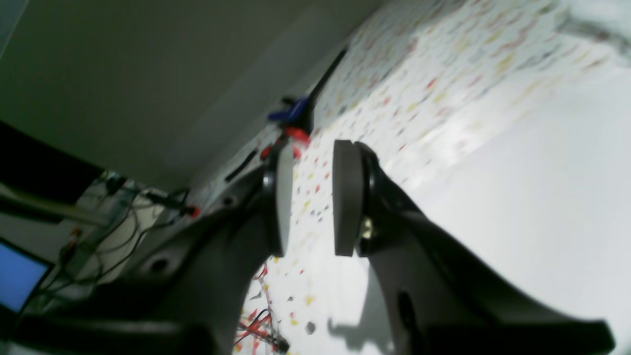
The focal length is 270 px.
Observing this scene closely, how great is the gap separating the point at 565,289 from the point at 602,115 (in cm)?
14.1

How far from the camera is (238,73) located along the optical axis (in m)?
0.544

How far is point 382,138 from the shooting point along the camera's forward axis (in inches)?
14.02

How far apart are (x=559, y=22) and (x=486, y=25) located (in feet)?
0.255

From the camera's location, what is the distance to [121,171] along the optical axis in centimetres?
62.8

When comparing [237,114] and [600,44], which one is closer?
[600,44]

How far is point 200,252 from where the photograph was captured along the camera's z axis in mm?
65

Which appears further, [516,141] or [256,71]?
[256,71]

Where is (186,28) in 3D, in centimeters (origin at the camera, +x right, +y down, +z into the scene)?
(-23.5, -26.7, 46.5)

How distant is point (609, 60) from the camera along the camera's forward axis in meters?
0.221

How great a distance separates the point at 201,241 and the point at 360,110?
0.380 m

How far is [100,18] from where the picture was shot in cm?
42.2

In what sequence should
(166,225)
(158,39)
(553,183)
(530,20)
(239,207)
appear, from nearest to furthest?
(239,207) < (553,183) < (530,20) < (158,39) < (166,225)

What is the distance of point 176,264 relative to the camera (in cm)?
6.1

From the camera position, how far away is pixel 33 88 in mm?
466

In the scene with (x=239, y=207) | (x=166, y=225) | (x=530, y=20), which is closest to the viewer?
(x=239, y=207)

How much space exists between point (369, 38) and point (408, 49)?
0.383ft

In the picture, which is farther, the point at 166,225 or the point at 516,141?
the point at 166,225

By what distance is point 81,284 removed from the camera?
87.7 centimetres

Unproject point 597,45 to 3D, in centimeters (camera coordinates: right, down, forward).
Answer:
(24.7, -12.0, 23.3)

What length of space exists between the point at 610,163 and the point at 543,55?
0.133 m

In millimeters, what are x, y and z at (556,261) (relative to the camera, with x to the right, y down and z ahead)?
(166, 57, 186)

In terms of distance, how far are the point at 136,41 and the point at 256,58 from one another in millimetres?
205
